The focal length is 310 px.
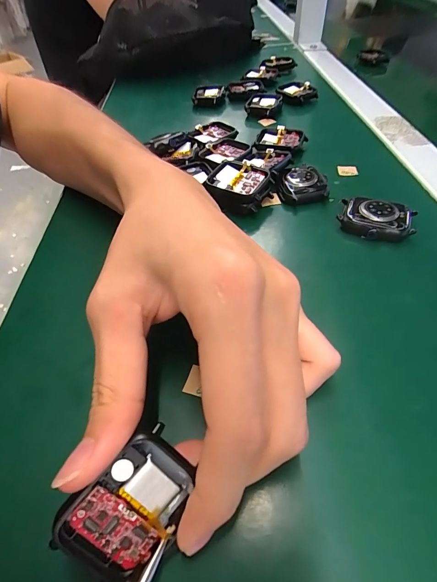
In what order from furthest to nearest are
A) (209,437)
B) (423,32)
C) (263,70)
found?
1. (423,32)
2. (263,70)
3. (209,437)

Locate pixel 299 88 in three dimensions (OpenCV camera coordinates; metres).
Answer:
(0.098, -0.247, 0.382)

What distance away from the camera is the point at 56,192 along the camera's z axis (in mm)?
1634

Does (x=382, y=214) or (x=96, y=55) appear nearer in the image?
(x=382, y=214)

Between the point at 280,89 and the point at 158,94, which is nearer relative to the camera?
the point at 280,89

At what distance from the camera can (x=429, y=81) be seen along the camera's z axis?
1048mm

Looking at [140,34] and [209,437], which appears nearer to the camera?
[209,437]

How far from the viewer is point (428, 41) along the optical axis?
85.4 cm

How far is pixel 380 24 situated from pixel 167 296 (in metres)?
1.007

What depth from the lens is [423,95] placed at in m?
1.109

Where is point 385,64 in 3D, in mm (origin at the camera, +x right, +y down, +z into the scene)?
(244, -333, 461)

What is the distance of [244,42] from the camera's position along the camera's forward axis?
1.693 ft

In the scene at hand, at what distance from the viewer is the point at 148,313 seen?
0.126 m

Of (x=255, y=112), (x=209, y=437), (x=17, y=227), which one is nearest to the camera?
(x=209, y=437)

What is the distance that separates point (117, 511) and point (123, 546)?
1.2cm

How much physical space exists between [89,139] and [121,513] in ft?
0.676

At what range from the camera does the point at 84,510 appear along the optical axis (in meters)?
0.104

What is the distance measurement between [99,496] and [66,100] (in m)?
0.279

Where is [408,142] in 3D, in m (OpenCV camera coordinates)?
(0.181, -0.142, 0.300)

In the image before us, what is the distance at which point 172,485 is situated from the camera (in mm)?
113

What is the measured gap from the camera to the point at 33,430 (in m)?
0.142

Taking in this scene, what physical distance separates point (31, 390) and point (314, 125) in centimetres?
35.8

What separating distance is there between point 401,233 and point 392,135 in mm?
155
